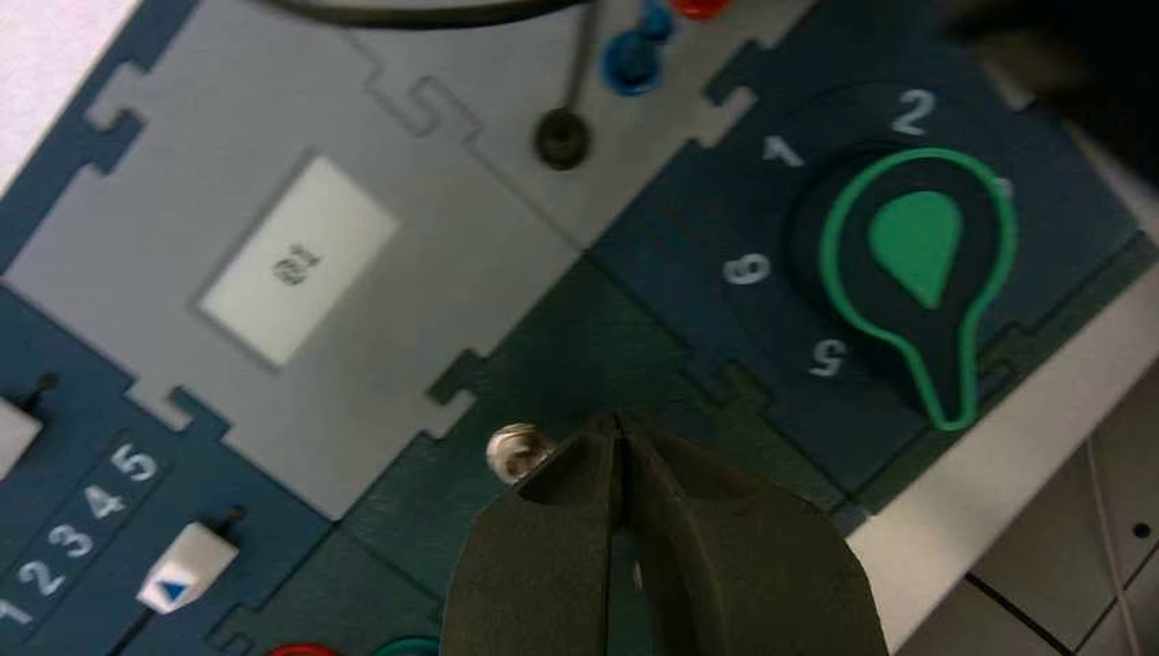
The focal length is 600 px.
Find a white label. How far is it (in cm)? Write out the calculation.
Location: (327, 228)
Endpoints: (259, 229), (341, 295)
Size in pixels = sqrt((341 - 259)**2 + (295 - 229)**2) = 105 px
Real size ~ 2.5 cm
Distance = focal length * real size / size in pixels = 600 * 2.5 / 105 = 14.3 cm
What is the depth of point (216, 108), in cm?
13.4
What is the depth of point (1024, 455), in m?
0.259
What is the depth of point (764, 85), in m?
0.137
